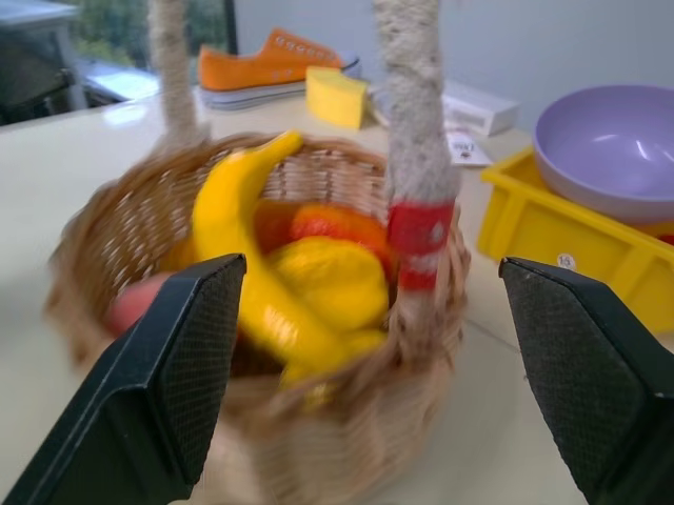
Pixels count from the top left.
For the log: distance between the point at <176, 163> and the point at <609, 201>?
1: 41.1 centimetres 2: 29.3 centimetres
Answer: 2
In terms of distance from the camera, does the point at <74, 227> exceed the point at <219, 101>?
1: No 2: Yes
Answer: 1
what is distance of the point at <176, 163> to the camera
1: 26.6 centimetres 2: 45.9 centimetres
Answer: 1
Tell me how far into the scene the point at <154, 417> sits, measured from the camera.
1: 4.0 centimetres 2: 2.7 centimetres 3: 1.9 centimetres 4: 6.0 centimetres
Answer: 4
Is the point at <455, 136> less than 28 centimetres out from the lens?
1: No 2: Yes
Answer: 1
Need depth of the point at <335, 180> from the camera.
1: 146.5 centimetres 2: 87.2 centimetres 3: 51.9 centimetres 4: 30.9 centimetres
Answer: 4
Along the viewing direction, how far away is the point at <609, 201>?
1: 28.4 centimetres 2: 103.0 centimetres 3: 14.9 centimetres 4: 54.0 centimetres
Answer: 1
